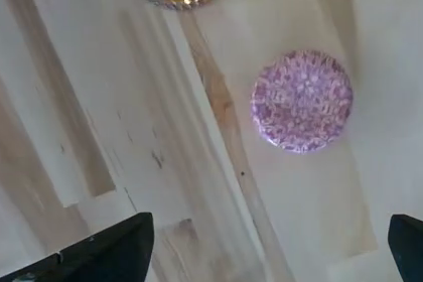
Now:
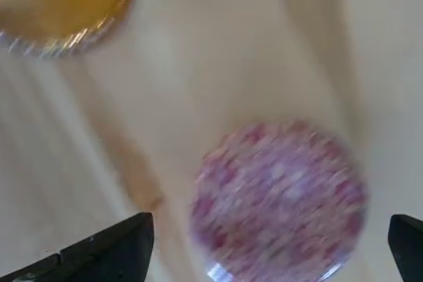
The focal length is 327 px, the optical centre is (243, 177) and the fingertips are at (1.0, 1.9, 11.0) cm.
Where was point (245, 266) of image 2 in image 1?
[279, 129]
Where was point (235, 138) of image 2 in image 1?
[279, 57]
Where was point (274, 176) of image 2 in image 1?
[301, 80]
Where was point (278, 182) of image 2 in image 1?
[302, 83]
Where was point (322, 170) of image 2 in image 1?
[327, 78]
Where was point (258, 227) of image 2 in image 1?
[290, 107]
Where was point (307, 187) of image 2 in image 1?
[319, 87]
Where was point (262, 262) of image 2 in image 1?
[290, 127]
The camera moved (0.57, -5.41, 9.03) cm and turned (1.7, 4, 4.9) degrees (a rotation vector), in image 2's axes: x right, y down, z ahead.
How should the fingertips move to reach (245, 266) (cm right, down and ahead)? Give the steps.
Match in image 1: (279, 129)
Lens distortion: small
With the camera's turn undone = (279, 129) rotated by (-1.7, -4, -4.9) degrees = (252, 137)
Shift in y = 137 − 266 = -129 px
Pixels from centre = 137 − 177 = -40 px
Depth = (focal length × move down − pixels from centre × move ahead) / shift = (327 × (-5.41) − (-40) × 9.03) / (-129) = (-1769.07 − (-361.2)) / (-129) = -1407.87 / (-129) = 10.9 cm
Right of the camera = (x − centre x) × depth / focal length = (245 − 243) × 10.9 / 327 = 0.1 cm
Down from the camera = (y − centre y) × depth / focal length = (266 − 177) × 10.9 / 327 = 3.0 cm
From the fingertips = (right, down, depth) − fingertips = (0.1, 3.0, 10.9) − (1.0, 1.9, 11.0) = (-0.9, 1.1, -0.1) cm
Between the fingers? yes
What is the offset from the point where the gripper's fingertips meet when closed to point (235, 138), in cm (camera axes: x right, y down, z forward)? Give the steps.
Match in image 1: (279, 57)
Lens distortion: small
With the camera's turn undone = (279, 57) rotated by (-1.7, -4, -4.9) degrees = (246, 67)
Shift in y = 67 − 138 = -71 px
Pixels from centre = 67 − 177 = -110 px
Depth = (focal length × move down − pixels from centre × move ahead) / shift = (327 × (-5.41) − (-110) × 9.03) / (-71) = (-1769.07 − (-993.3)) / (-71) = -775.77 / (-71) = 10.9 cm
Right of the camera = (x − centre x) × depth / focal length = (235 − 243) × 10.9 / 327 = -0.3 cm
Down from the camera = (y − centre y) × depth / focal length = (138 − 177) × 10.9 / 327 = -1.3 cm
From the fingertips = (right, down, depth) − fingertips = (-0.3, -1.3, 10.9) − (1.0, 1.9, 11.0) = (-1.3, -3.2, -0.1) cm
Between the fingers? no
